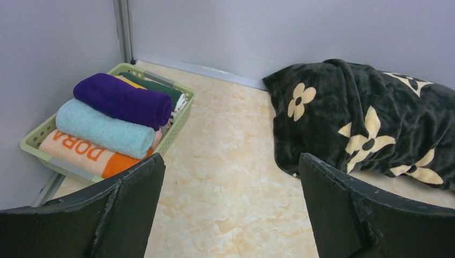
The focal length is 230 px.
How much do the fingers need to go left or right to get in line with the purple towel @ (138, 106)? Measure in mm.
It comes to 164 mm left.
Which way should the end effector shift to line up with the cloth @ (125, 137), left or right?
From what I can see, left.
